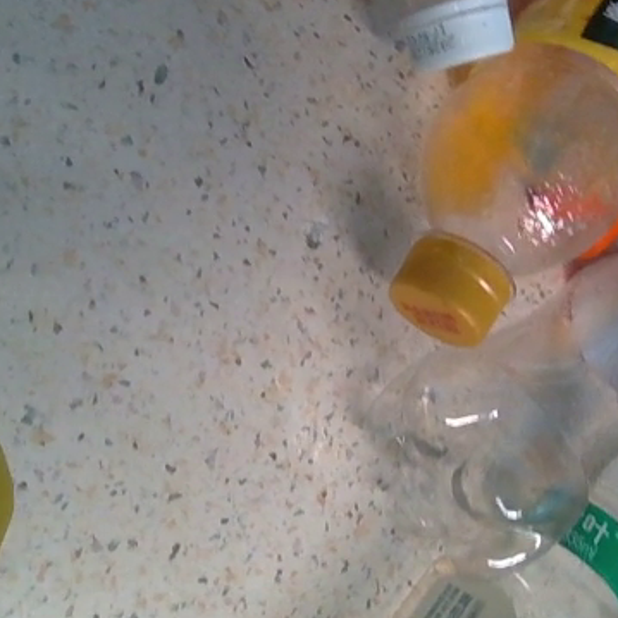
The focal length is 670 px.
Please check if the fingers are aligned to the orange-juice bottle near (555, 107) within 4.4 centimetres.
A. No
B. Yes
A. No
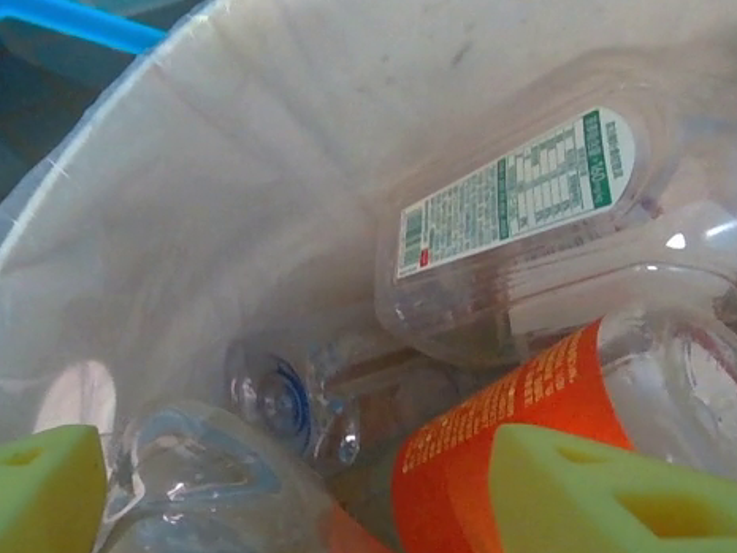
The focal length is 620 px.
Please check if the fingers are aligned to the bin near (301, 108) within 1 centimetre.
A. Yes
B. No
B. No
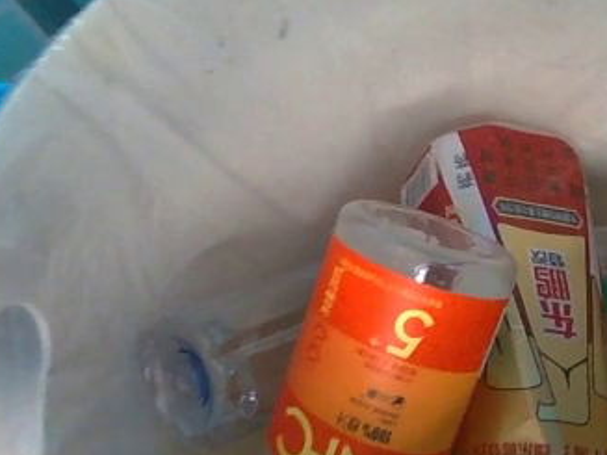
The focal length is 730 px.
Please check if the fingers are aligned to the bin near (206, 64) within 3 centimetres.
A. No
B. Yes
B. Yes
